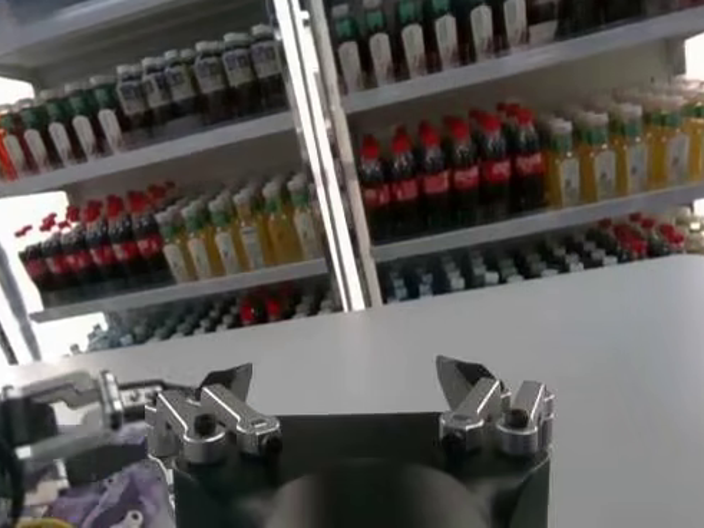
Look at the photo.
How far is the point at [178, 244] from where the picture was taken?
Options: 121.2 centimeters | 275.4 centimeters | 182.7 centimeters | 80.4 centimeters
121.2 centimeters
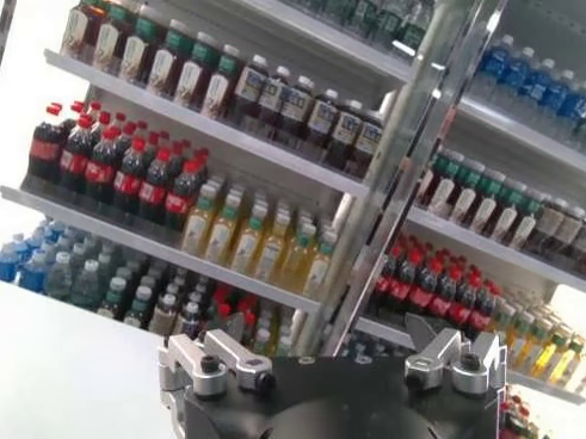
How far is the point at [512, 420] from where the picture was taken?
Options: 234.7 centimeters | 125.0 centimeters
125.0 centimeters
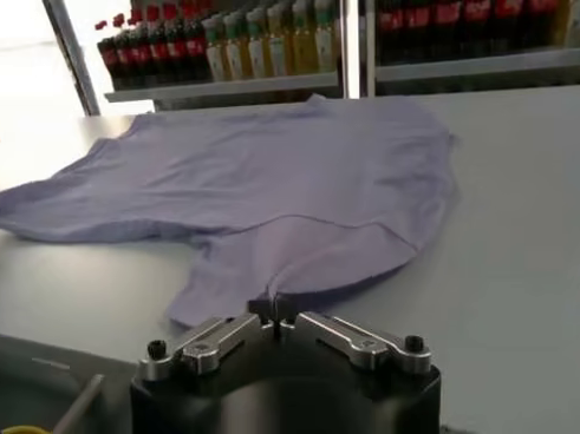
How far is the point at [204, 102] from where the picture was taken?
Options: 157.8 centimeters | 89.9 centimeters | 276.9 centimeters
157.8 centimeters
